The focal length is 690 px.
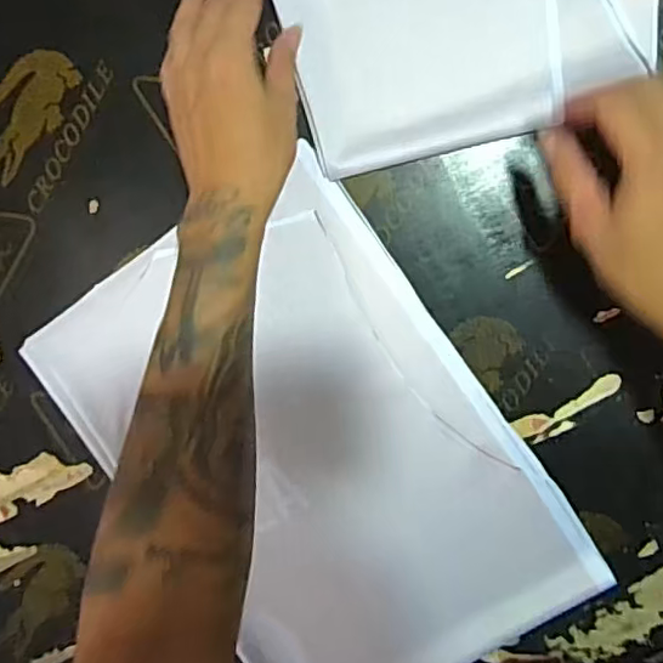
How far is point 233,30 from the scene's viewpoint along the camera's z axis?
413 millimetres

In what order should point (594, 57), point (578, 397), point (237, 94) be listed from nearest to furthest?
1. point (237, 94)
2. point (594, 57)
3. point (578, 397)

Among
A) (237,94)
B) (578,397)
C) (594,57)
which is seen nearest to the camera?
(237,94)

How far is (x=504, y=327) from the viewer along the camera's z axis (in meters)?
0.513

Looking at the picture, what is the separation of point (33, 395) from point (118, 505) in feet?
0.749

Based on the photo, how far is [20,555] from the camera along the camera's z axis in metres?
0.579

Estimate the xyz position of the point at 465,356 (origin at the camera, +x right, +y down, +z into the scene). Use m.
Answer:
(0.101, 0.018, 0.519)

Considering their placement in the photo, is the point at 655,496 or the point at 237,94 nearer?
the point at 237,94

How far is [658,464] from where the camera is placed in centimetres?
51.8

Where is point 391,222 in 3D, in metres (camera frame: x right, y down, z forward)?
(0.045, -0.082, 0.510)

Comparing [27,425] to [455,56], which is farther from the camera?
[27,425]

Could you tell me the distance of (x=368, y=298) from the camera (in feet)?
1.698

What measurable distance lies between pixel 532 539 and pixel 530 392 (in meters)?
0.115

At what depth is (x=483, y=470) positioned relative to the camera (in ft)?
1.749

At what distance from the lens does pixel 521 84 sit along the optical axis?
1.563 feet

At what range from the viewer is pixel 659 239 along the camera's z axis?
37.1 centimetres

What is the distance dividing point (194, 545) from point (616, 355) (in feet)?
1.080

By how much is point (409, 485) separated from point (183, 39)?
36.4cm

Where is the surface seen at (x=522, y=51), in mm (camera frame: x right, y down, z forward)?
(136, -199, 473)

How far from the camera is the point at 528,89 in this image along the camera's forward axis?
0.475 meters

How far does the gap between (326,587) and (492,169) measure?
1.160 feet

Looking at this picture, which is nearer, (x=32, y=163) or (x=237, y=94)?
(x=237, y=94)

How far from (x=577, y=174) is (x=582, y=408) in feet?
0.659
